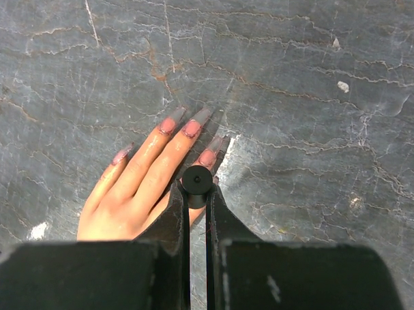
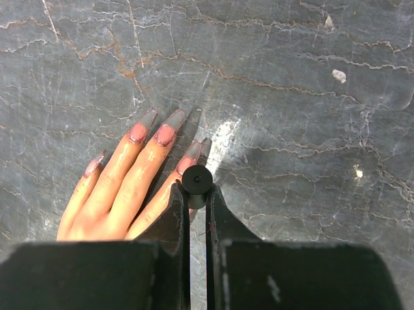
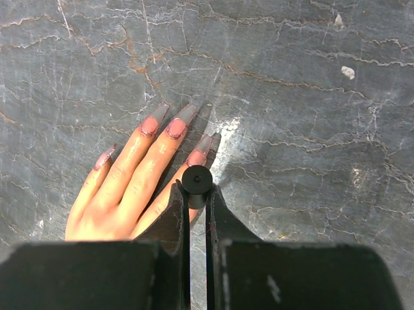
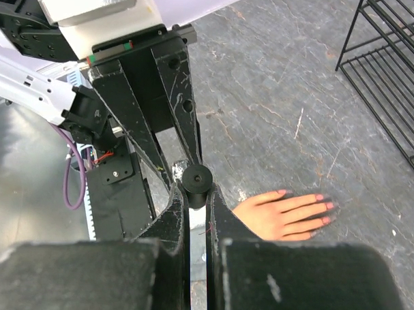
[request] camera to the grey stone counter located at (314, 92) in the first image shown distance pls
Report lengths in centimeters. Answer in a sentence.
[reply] The z-distance from the camera to the grey stone counter located at (314, 92) in the first image shown is 17.0 cm.
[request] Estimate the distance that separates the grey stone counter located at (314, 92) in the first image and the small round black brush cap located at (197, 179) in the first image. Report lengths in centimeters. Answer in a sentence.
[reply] The actual distance between the grey stone counter located at (314, 92) in the first image and the small round black brush cap located at (197, 179) in the first image is close to 10.0 cm.
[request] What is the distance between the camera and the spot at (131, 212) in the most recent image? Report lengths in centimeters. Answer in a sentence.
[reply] In camera coordinates, the spot at (131, 212) in the most recent image has a depth of 50.1 cm.
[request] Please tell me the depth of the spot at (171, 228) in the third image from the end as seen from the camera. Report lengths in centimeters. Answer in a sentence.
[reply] Relative to the camera, the spot at (171, 228) in the third image from the end sits at a depth of 8.7 cm.
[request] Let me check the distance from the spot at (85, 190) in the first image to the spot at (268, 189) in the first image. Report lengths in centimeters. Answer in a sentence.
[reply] From the spot at (85, 190) in the first image to the spot at (268, 189) in the first image it is 18.1 cm.
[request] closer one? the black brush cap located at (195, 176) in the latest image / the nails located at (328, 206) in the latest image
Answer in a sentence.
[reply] Between the black brush cap located at (195, 176) in the latest image and the nails located at (328, 206) in the latest image, the one more in the foreground is the black brush cap.
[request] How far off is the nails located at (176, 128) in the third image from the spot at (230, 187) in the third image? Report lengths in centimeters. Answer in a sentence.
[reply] The spot at (230, 187) in the third image and the nails located at (176, 128) in the third image are 5.3 cm apart.
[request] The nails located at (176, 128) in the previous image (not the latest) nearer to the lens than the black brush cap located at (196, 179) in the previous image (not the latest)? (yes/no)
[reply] no
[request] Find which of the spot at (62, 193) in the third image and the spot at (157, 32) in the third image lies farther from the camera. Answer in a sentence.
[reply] For the spot at (62, 193) in the third image versus the spot at (157, 32) in the third image, the deeper object is the spot at (62, 193) in the third image.
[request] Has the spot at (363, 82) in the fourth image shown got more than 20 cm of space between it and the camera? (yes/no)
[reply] yes
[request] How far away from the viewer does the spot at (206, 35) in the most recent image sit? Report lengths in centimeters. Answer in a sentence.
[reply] The distance between the lens and the spot at (206, 35) in the most recent image is 63.9 cm.
